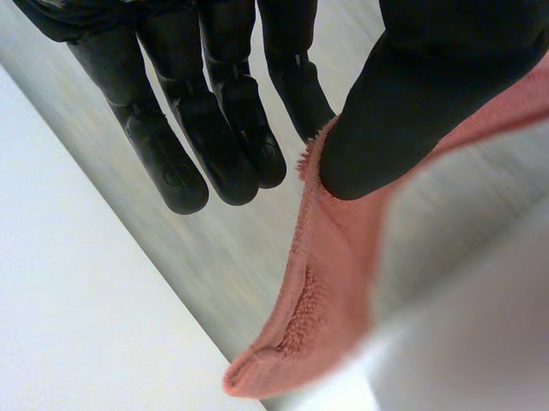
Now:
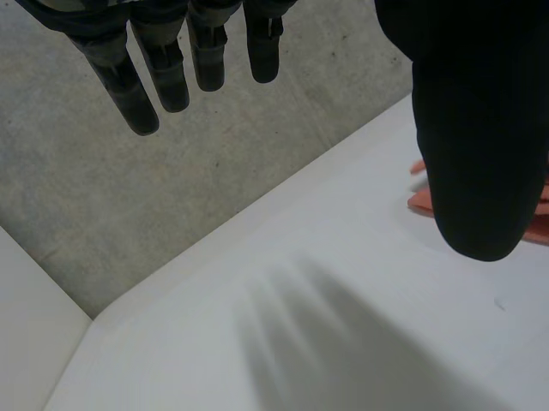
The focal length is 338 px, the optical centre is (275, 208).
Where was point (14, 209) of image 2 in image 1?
[221, 322]
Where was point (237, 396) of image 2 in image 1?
out of view
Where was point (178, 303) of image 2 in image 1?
out of view
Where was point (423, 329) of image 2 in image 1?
out of view
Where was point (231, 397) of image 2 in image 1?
out of view
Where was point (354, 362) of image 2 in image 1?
out of view
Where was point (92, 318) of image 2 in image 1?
out of view
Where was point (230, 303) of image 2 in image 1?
out of view
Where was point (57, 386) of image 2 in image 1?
out of view
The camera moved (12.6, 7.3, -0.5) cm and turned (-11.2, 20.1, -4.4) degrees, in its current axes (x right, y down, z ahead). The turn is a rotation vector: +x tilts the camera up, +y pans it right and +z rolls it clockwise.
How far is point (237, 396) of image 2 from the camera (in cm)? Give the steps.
Match in image 1: out of view, so can't triangulate
Depth by eye ≈ 23.1 cm
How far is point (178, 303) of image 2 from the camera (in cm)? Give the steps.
Match in image 1: out of view, so can't triangulate
Depth by eye ≈ 43.5 cm
